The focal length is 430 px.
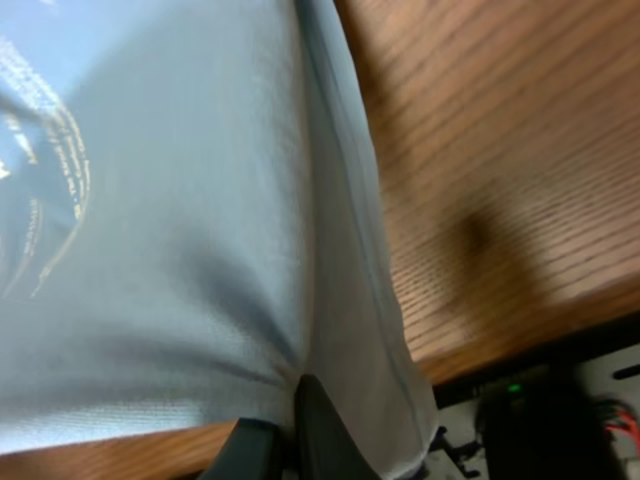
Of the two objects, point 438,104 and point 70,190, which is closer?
point 438,104

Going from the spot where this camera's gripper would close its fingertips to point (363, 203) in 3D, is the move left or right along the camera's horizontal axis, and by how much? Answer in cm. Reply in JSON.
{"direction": "right", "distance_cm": 2.9}

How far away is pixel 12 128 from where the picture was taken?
28.9 cm

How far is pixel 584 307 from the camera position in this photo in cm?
24.9

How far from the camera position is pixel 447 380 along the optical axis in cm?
26.0

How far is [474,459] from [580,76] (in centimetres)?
19.1

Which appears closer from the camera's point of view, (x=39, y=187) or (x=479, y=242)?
(x=479, y=242)

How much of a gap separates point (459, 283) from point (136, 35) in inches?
9.38

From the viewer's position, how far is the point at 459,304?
0.888 ft

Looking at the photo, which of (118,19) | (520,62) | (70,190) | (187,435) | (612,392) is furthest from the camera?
(187,435)

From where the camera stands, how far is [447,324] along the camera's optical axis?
0.28 metres

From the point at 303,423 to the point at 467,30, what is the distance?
8.05 inches

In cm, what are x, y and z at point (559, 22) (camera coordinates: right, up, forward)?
(10.8, 9.9, 20.1)

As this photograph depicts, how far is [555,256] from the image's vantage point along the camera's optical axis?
24.7cm

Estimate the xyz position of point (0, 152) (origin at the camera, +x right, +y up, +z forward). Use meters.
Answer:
(-0.235, 0.064, 0.300)

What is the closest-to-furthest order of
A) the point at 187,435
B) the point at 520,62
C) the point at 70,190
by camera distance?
the point at 520,62, the point at 70,190, the point at 187,435

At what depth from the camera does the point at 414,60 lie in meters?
0.22

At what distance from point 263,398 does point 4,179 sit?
0.33m

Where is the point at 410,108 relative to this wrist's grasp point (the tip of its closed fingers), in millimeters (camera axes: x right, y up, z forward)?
(54, 103, 135)

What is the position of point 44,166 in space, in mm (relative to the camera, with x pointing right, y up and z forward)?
(-198, 53, 296)

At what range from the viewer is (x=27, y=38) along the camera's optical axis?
256 mm

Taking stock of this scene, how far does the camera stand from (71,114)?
27.6 centimetres

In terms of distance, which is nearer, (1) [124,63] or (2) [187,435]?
(1) [124,63]

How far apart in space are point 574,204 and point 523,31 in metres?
0.09

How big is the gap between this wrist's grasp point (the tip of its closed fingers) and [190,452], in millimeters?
351

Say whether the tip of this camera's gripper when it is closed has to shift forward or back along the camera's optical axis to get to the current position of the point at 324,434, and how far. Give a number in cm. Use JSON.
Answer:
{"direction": "back", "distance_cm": 3.0}

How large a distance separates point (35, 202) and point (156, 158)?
0.408 ft
